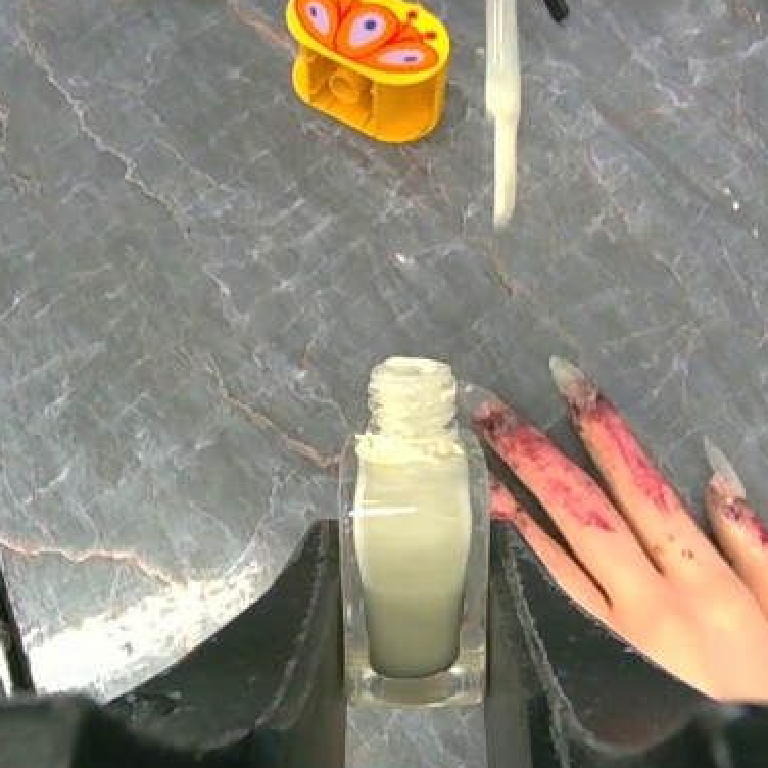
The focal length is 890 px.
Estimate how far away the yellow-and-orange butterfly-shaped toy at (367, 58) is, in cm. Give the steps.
Physical size ~ 6.3 cm
Edges: (287, 21), (444, 95)
Apparent size = sqrt((444 - 287)**2 + (95 - 21)**2) = 174 px
Depth = focal length * physical size / apparent size = 890 * 6.3 / 174 = 32.2 cm
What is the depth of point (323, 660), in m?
0.100
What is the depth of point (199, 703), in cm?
8.0
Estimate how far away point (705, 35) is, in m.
0.374
